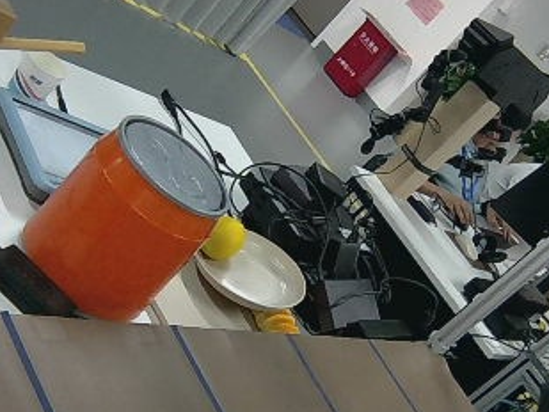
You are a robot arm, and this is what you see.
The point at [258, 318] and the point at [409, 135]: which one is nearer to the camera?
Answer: point at [258, 318]
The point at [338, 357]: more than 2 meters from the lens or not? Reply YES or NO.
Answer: NO
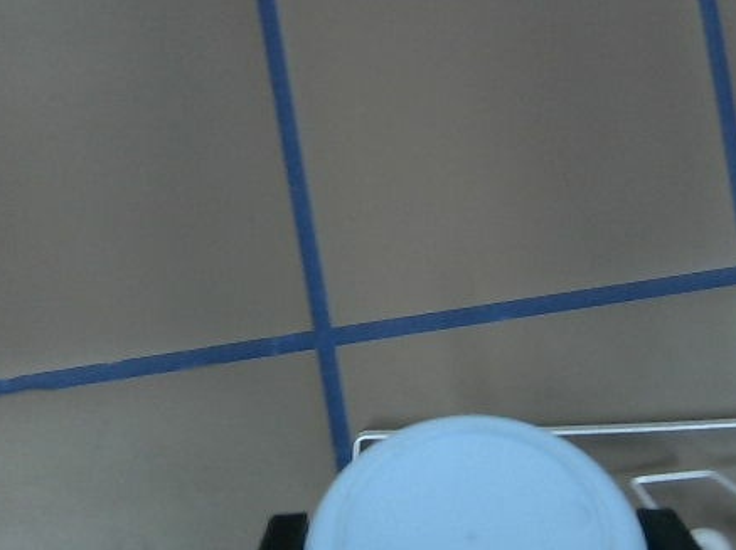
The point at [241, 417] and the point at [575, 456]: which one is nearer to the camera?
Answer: point at [575, 456]
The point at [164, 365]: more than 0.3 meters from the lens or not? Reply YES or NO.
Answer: YES
